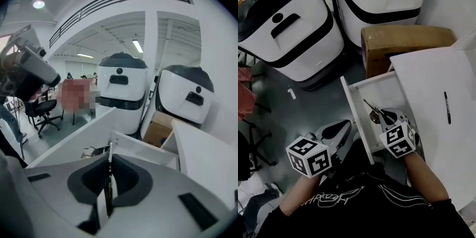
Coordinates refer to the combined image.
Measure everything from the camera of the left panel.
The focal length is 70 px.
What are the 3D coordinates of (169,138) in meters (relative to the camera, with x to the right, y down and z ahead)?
(0.186, 0.070, 0.224)

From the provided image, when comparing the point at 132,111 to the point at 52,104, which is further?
the point at 52,104

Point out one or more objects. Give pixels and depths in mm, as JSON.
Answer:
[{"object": "drawer", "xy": [145, 144], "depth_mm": 260}]

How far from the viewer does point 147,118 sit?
77.0cm

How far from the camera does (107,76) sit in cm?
57.4

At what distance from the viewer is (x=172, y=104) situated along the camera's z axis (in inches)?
18.76

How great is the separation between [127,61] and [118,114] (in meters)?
0.50

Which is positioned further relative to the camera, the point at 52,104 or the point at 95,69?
the point at 95,69

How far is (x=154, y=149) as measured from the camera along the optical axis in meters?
0.24

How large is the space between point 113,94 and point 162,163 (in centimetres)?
63.7

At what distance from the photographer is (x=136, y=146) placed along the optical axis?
0.28 m

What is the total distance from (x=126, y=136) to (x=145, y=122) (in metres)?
0.58

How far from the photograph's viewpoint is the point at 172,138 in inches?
8.54

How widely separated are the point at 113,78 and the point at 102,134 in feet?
1.75

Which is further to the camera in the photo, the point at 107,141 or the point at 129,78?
the point at 129,78

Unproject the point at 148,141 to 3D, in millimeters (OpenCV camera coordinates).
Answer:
(193, 146, 419)

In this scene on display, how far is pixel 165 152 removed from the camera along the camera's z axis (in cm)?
23.2

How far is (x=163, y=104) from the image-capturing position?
532mm
